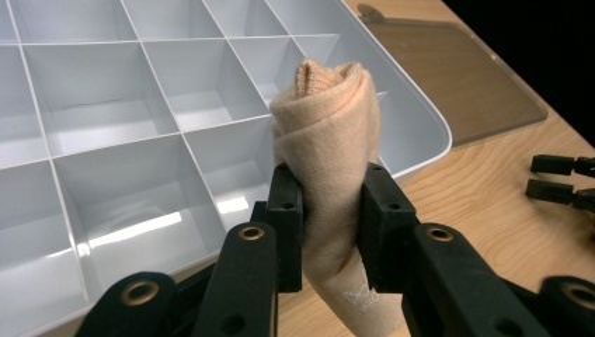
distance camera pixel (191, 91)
10.2 inches
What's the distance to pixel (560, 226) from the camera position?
13.7 inches
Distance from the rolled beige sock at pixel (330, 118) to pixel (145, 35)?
10.5 inches
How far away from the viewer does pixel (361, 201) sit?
3.6 inches
